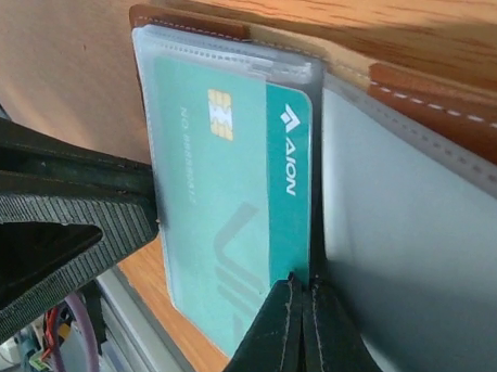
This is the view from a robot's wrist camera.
To drag the wallet near (487, 256) away from the teal credit card near (229, 132), should I pull it leftward in the picture? Return JSON.
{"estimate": "no"}
If the camera swivels sideways, in which direction, right or left, is the wallet near (487, 256) lost before it is ever centred? Return JSON.
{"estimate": "left"}
A helper must lay a rope straight from the camera to one object. Which requires the shortest rope, the wallet near (487, 256) or the teal credit card near (229, 132)? Return JSON.
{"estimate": "the wallet"}
If a background remover erased everything farther away than the nearer of the wallet near (487, 256) and the teal credit card near (229, 132), would the wallet near (487, 256) be erased? Return JSON.
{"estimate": "no"}
